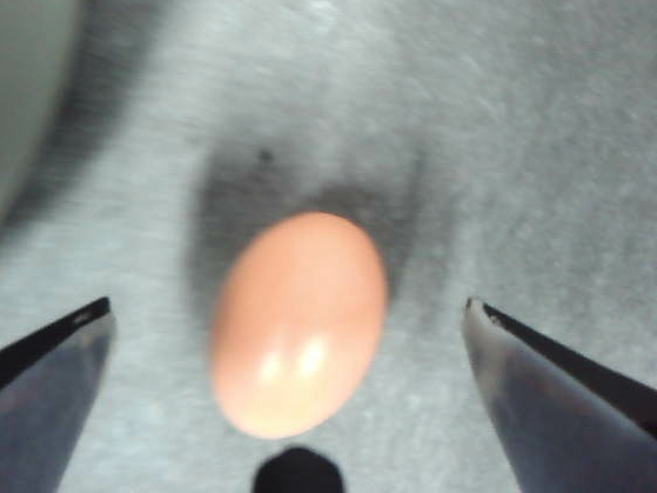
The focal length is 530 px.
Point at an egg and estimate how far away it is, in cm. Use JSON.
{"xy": [302, 299], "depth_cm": 13.2}
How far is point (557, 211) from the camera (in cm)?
15.6
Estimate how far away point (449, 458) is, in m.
0.157
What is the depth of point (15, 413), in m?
0.090
